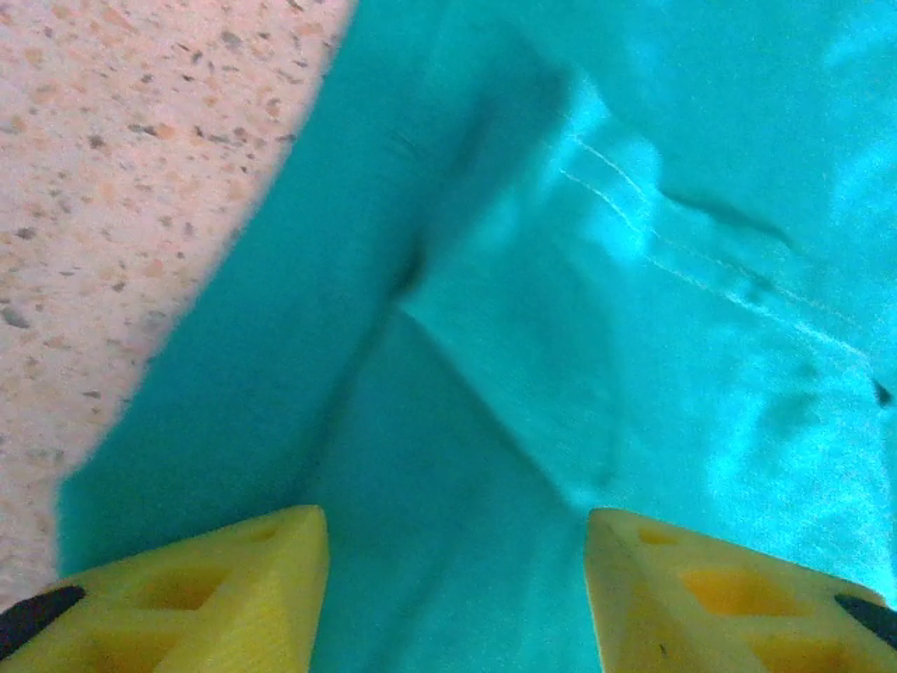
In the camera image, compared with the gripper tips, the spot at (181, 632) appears lower.
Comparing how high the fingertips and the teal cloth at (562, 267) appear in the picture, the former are lower.
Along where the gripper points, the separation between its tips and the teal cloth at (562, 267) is 48 millimetres.
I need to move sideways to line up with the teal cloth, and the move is 23 millimetres right.
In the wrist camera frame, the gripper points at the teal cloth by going up.
